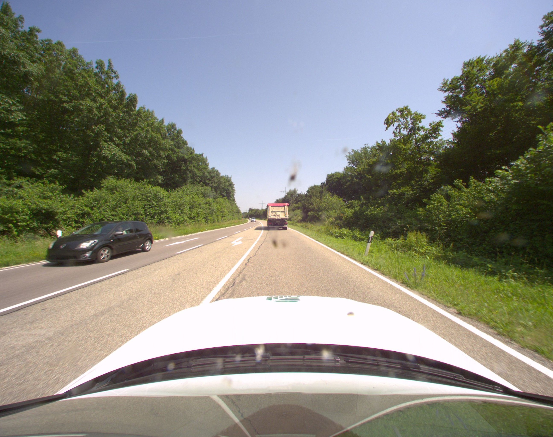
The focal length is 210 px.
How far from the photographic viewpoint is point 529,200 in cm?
621

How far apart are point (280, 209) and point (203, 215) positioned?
17466mm

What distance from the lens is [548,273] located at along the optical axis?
5.17 metres

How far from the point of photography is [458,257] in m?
6.89

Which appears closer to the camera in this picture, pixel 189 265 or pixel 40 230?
pixel 189 265

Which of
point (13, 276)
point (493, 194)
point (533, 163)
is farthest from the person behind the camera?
point (493, 194)

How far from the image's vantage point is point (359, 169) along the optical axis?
25.4m

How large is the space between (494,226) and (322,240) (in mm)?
7981

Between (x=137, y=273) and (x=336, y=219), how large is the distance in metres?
24.9

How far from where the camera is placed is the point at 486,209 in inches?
324

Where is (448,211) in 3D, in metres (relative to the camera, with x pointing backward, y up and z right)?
(-9.90, 0.28, 8.03)

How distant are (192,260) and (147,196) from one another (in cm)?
1737

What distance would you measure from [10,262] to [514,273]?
609 inches

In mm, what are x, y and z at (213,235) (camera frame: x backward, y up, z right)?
(-18856, -1603, -6092)

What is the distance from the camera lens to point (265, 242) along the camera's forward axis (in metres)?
13.0

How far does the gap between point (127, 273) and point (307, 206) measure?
131 feet

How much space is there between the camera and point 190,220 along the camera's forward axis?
3056 cm

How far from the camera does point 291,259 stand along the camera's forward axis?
756 cm

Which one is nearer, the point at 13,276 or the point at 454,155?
the point at 13,276

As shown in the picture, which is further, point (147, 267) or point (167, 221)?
point (167, 221)

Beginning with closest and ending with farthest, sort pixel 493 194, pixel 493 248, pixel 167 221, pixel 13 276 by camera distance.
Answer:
1. pixel 13 276
2. pixel 493 248
3. pixel 493 194
4. pixel 167 221

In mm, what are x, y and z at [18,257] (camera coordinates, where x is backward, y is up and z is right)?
(-7530, -1455, -9548)

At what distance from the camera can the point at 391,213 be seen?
14.2m
